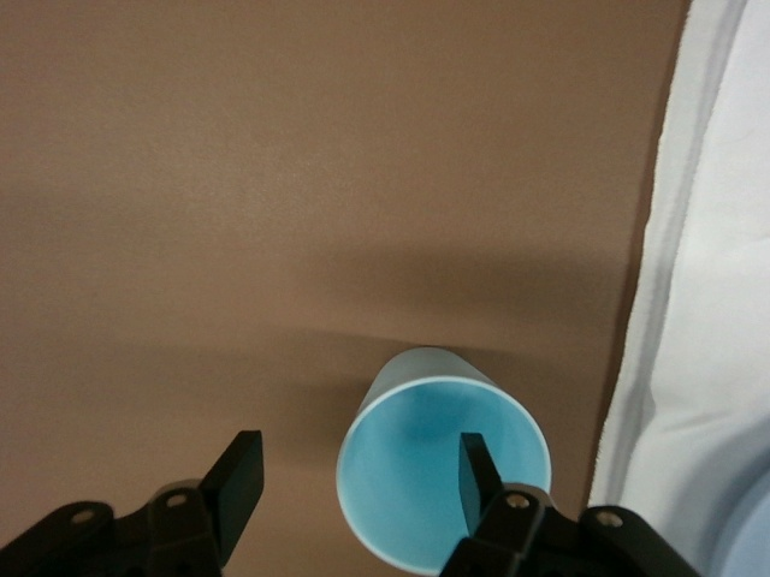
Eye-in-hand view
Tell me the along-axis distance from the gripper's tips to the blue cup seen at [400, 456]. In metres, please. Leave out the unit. 0.066
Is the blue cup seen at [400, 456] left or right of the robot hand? right
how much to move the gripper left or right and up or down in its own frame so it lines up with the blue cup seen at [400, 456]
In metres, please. 0.016 right and 0.025 down
